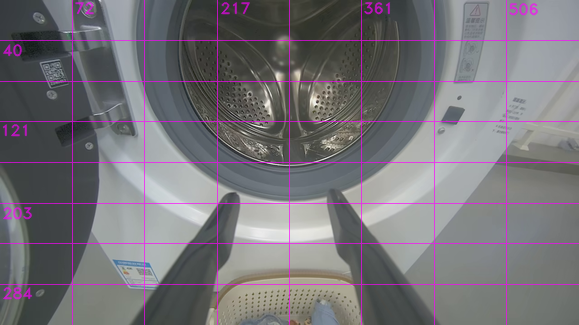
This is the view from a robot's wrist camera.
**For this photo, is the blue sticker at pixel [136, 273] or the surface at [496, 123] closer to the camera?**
The surface at [496, 123]

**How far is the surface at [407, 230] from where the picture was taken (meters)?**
0.386 m

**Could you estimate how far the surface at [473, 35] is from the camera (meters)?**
0.230 m

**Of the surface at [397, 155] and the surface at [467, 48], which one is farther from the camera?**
The surface at [397, 155]

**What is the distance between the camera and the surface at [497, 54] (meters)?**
0.234 m

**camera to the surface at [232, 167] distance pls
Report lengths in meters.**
0.310 m

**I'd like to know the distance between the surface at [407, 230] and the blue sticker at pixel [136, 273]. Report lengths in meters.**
0.501 m

